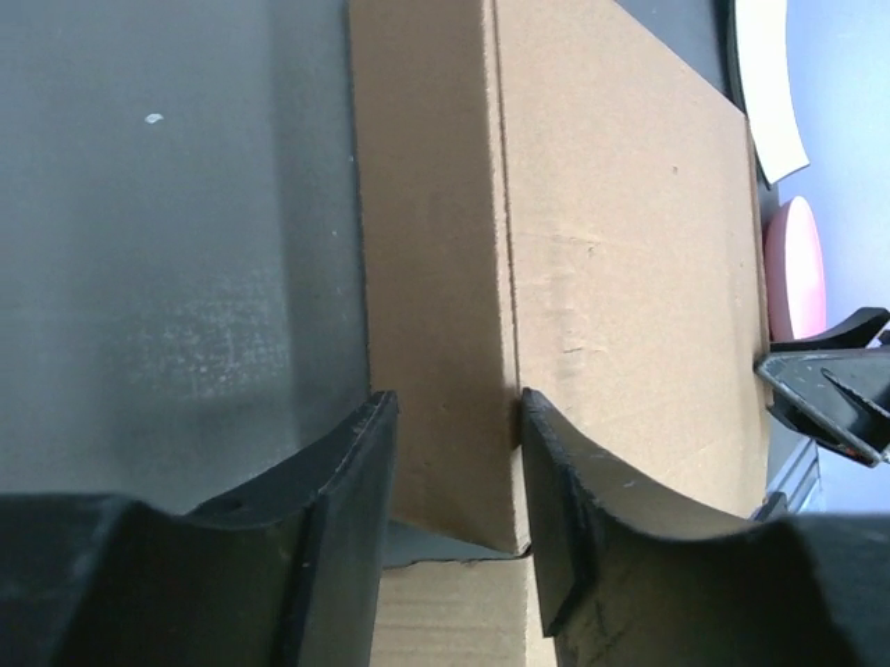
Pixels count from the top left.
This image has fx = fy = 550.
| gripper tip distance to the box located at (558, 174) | 7.8 cm. |
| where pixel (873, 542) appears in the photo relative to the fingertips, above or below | Below. |
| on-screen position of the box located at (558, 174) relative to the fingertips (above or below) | Above. |
